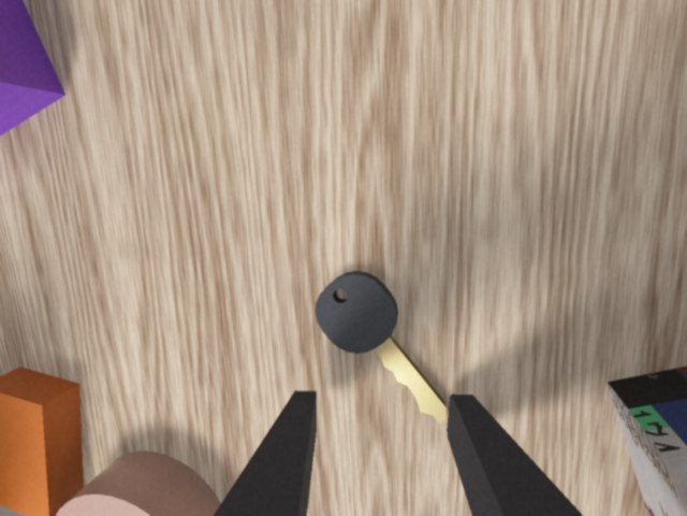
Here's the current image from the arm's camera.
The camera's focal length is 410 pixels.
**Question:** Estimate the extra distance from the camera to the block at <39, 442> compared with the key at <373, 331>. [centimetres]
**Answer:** roughly 2.5 cm

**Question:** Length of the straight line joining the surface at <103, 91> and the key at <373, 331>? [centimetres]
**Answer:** roughly 10.4 cm

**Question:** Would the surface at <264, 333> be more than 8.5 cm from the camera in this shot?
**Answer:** yes

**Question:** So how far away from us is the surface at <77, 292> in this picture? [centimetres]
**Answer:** roughly 13.6 cm

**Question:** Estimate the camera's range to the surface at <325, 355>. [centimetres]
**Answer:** roughly 11.9 cm

